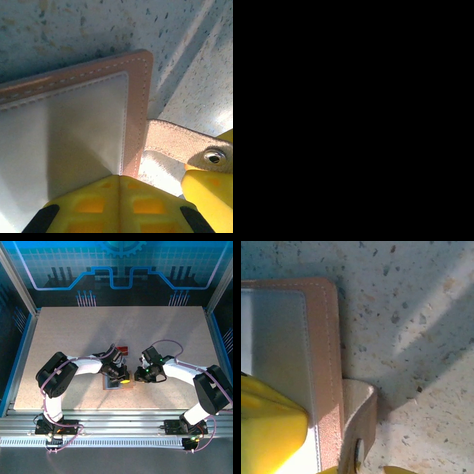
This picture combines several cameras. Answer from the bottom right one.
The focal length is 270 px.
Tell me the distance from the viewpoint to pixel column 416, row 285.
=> About 91 millimeters from the camera.
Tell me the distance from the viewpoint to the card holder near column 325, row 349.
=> About 107 millimeters from the camera.
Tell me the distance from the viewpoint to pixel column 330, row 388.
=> About 111 millimeters from the camera.
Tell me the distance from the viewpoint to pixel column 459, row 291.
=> About 85 millimeters from the camera.
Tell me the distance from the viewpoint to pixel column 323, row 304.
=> About 103 millimeters from the camera.
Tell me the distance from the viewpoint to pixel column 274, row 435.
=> About 97 millimeters from the camera.
